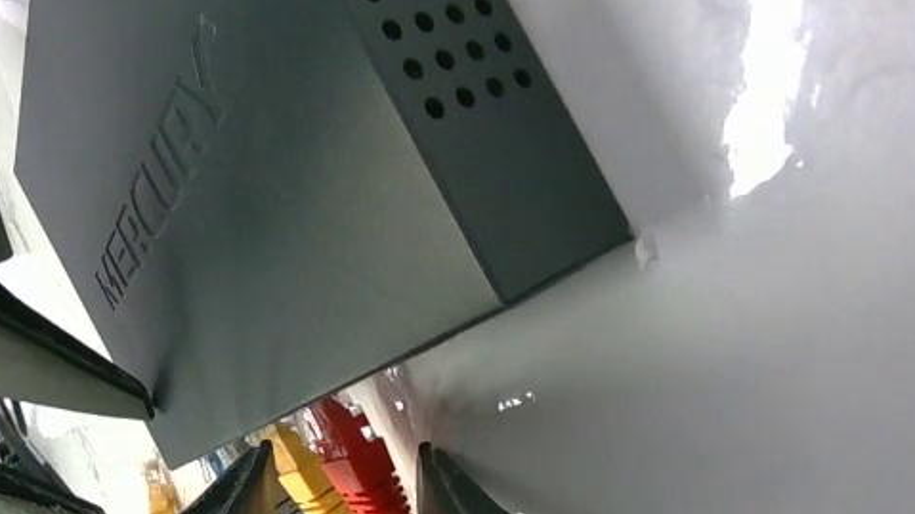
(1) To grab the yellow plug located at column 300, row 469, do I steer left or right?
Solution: left
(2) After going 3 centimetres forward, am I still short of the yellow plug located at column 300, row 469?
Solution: no
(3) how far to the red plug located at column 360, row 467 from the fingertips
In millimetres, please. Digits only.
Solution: 5
